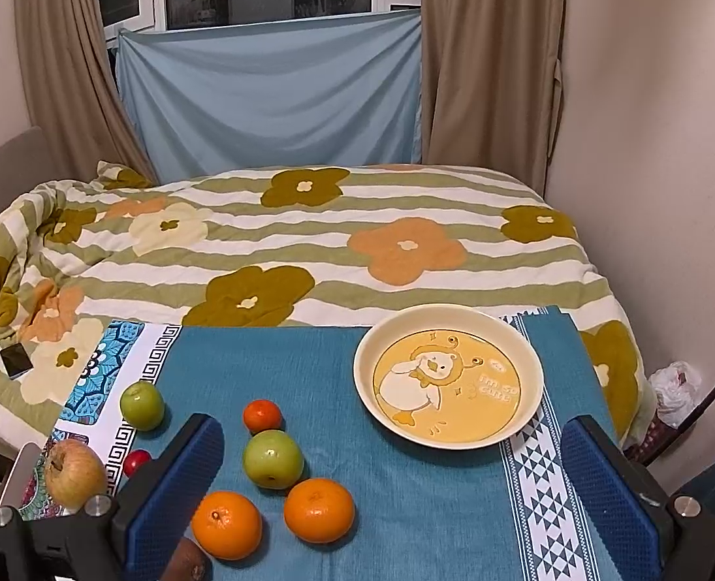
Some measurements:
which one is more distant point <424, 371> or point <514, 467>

point <424, 371>

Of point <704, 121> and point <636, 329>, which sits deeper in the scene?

point <636, 329>

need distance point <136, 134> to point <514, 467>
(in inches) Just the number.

72.3

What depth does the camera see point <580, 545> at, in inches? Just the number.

10.1

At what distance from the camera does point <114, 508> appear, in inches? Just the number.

2.5

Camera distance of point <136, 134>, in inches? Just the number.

58.5

